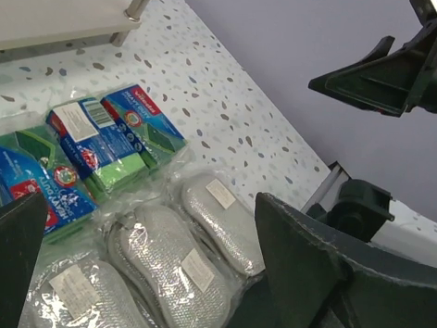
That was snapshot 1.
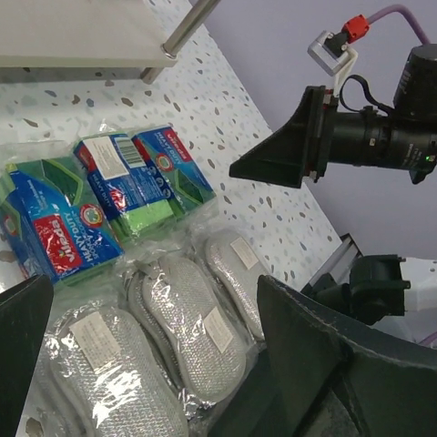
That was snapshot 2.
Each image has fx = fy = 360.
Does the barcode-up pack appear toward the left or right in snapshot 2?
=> left
